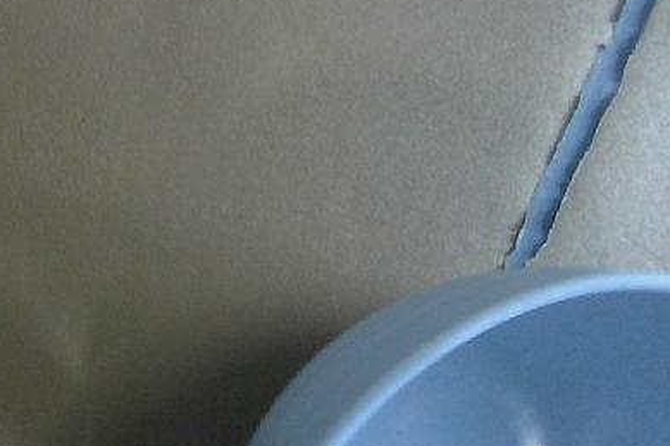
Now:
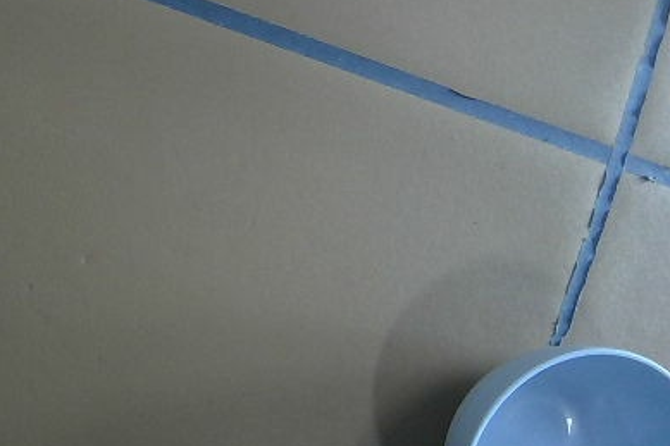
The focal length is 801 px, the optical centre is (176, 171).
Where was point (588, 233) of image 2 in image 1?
[611, 35]
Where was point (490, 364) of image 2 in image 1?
[368, 299]
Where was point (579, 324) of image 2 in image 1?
[568, 231]
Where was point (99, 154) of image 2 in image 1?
out of view
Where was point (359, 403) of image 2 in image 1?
[49, 366]
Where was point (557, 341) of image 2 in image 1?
[518, 264]
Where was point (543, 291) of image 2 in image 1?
[503, 150]
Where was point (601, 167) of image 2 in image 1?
out of view
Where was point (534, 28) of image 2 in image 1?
out of view
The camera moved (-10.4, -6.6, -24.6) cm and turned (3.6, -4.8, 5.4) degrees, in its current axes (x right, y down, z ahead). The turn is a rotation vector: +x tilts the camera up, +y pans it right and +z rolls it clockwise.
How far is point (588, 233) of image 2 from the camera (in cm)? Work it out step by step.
Same point in image 1: (611, 35)
Lens distortion: small
Corrected for the turn = (611, 35) rotated by (-3.6, 4.8, -5.4) degrees = (684, 36)
Parallax in y = 36 - 233 = -197 px
Pixels from centre = 36 - 171 = -135 px
Depth = (focal length * move down - pixels from centre * move ahead) / parallax = (801 * (-6.6) - (-135) * (-24.6)) / (-197) = (-5286.6 - 3321) / (-197) = -8607.6 / (-197) = 43.7 cm
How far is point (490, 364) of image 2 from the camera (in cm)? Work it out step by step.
Same point in image 1: (368, 299)
Lens distortion: small
Corrected for the turn = (368, 299) rotated by (-3.6, 4.8, -5.4) degrees = (457, 332)
Parallax in x = 457 - 490 = -33 px
Pixels from centre = 457 - 176 = 281 px
Depth = (focal length * move right - pixels from centre * move ahead) / parallax = (801 * (-10.4) - 281 * (-24.6)) / (-33) = (-8330.4 - (-6912.6)) / (-33) = -1417.8 / (-33) = 43.0 cm
